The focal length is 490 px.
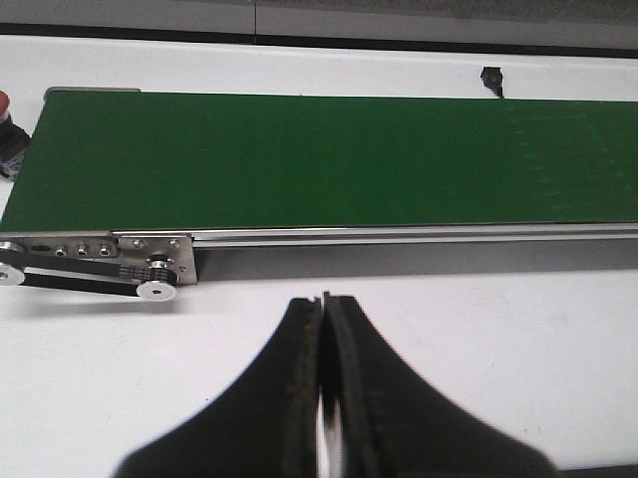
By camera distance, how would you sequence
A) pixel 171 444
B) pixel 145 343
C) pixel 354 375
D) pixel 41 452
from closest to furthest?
1. pixel 171 444
2. pixel 354 375
3. pixel 41 452
4. pixel 145 343

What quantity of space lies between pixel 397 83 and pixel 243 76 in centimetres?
18.0

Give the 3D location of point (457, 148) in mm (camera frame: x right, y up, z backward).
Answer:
(118, 58, -420)

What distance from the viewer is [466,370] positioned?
373 mm

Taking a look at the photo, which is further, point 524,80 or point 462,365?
point 524,80

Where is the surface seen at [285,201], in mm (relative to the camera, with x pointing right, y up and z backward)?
(-26, 12, -367)

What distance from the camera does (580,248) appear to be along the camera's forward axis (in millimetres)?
457

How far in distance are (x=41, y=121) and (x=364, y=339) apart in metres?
0.393

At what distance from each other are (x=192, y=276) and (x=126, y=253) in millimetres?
55

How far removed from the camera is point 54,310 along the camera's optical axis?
37.2 centimetres

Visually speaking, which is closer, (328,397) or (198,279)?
(328,397)

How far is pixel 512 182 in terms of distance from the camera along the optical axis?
1.316 feet

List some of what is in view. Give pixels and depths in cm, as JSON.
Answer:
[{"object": "green belt", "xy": [329, 158], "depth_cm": 39.9}]

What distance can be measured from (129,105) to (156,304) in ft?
0.556

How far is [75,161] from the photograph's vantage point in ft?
1.224

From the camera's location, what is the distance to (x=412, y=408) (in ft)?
0.232

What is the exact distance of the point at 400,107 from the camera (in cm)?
44.7

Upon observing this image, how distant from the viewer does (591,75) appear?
0.627 meters
